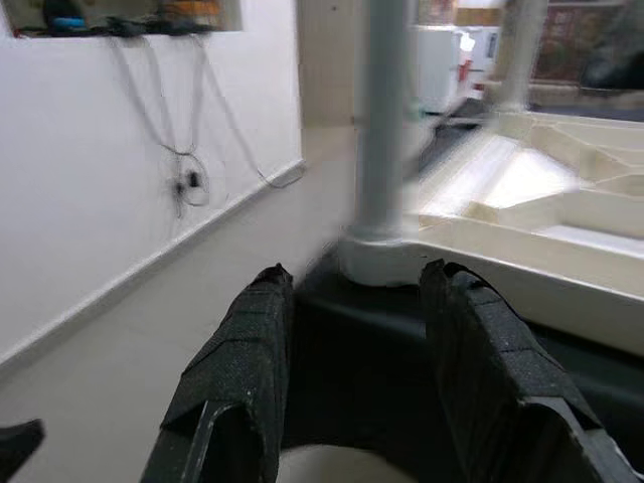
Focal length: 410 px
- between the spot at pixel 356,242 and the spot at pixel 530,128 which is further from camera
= spot at pixel 530,128
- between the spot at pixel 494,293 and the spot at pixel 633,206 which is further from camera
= spot at pixel 633,206
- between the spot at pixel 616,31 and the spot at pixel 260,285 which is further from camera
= spot at pixel 616,31
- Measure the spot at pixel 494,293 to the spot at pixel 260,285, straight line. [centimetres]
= 5.0
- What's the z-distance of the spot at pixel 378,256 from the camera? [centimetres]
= 26.0
